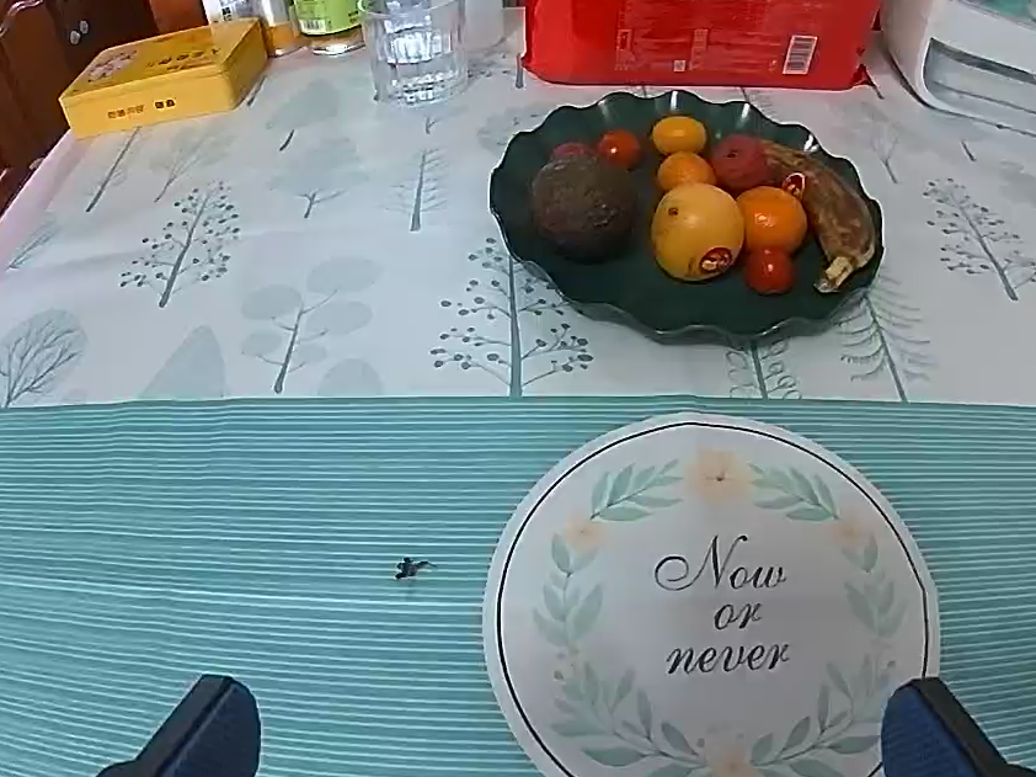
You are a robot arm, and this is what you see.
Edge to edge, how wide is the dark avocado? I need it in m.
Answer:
0.057 meters.
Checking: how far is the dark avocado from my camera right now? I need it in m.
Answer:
0.384 meters.
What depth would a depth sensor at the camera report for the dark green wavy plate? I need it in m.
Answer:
0.411 meters.
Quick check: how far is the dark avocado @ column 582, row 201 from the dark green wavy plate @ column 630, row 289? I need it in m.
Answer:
0.057 meters.
